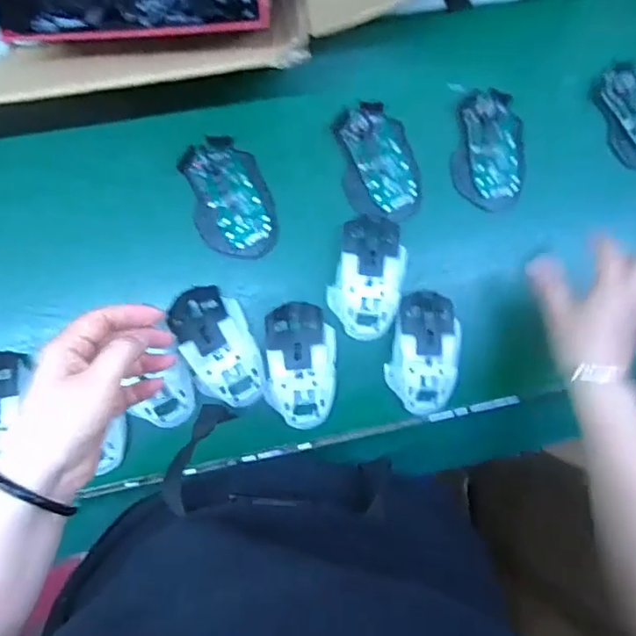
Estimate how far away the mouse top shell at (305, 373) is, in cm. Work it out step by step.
Edge pixels: (300, 301), (300, 430)
Physical size ≈ 11.9 cm
Size in pixels = 430 − 301 = 129 px
Focal length ≈ 560 px
Distance = focal length × physical size / size in pixels = 560 × 11.9 / 129 = 51.7 cm
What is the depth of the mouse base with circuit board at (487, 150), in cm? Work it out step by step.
Edge pixels: (488, 88), (488, 211)
Physical size ≈ 12.2 cm
Size in pixels = 211 − 88 = 123 px
Distance = focal length × physical size / size in pixels = 560 × 12.2 / 123 = 55.5 cm
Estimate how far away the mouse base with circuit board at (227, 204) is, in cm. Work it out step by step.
Edge pixels: (209, 136), (249, 258)
Physical size ≈ 12.2 cm
Size in pixels = √((249 − 209)² + (258 − 136)²) = 128 px
Distance = focal length × physical size / size in pixels = 560 × 12.2 / 128 = 53.4 cm
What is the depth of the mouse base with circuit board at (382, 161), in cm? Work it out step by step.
Edge pixels: (364, 101), (392, 220)
Physical size ≈ 11.7 cm
Size in pixels = √((392 − 364)² + (220 − 101)²) = 122 px
Distance = focal length × physical size / size in pixels = 560 × 11.7 / 122 = 53.7 cm
